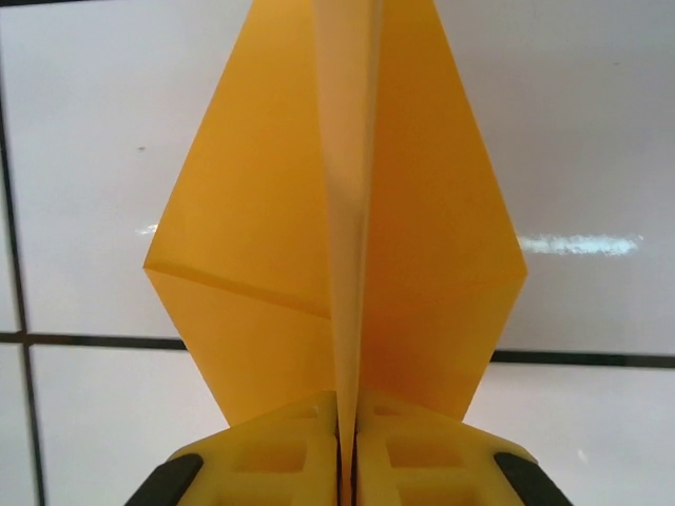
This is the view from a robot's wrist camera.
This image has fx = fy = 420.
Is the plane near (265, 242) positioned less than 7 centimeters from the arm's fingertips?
Yes.
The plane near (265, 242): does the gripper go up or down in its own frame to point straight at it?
Up.
